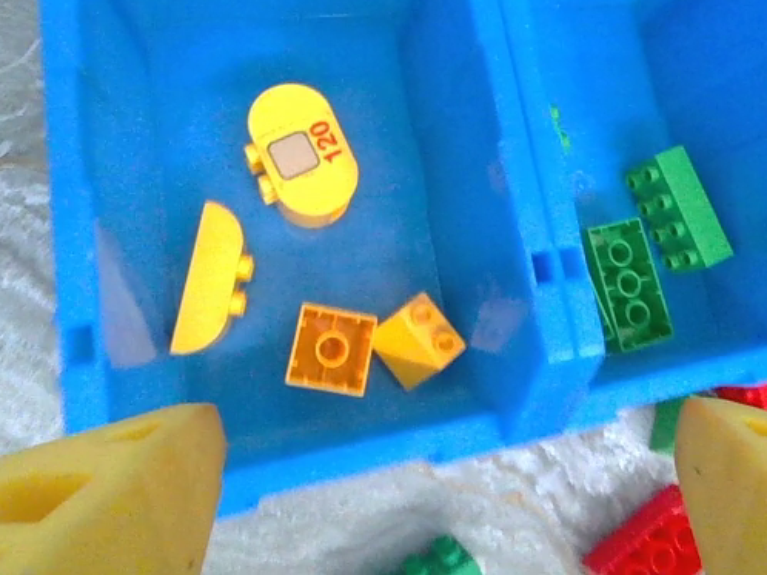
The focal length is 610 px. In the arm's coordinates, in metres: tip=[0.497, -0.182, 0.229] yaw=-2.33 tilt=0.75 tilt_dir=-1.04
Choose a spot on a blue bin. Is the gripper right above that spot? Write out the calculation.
Blue bin: pixel (485, 23)
Spot straight below the gripper: (341, 398)
Offset right in the image ≈ 0.038 m
Offset up in the image ≈ 0.134 m
Image right, in the arm's axes = (cos(yaw), sin(yaw)) = (cos(-2.33), sin(-2.33)) = (-0.688, -0.725)
Image up, in the arm's axes = (-sin(yaw), cos(yaw)) = (0.725, -0.688)
Move = offset right * image right + offset up * image up = 0.038 * (-0.688, -0.725) + 0.134 * (0.725, -0.688) = (0.071, -0.120) m
New position = tip + move = (0.497, -0.182) + (0.071, -0.120) = (0.568, -0.302) m
Length of the move = sqrt(0.071^2 + (-0.120)^2) = 0.139 m
Lined up (within 0.02 m)? 0.139 >= 0.02, so no
